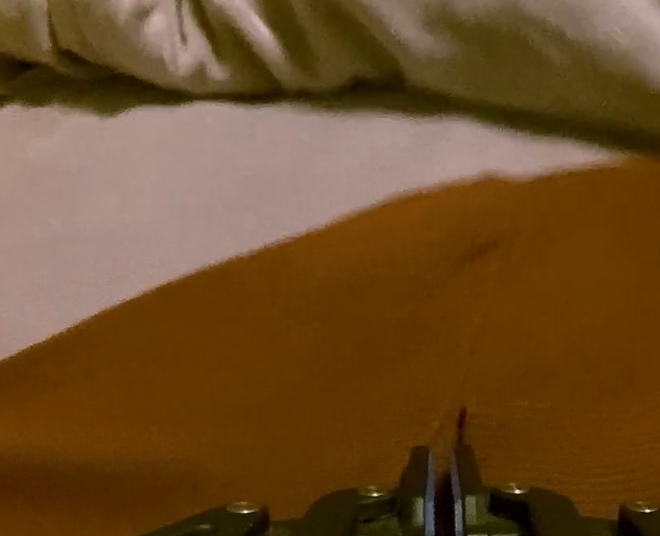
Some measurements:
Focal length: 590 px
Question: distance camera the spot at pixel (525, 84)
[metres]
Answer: ~0.284m.

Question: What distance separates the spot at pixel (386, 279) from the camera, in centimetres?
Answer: ~20.1cm.

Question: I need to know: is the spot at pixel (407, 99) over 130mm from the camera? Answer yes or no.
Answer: Yes.

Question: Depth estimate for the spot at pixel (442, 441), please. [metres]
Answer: ~0.158m.

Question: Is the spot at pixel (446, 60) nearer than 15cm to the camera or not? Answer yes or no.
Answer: No.

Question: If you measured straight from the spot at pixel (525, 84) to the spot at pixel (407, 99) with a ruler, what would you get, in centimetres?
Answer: ~7.0cm.

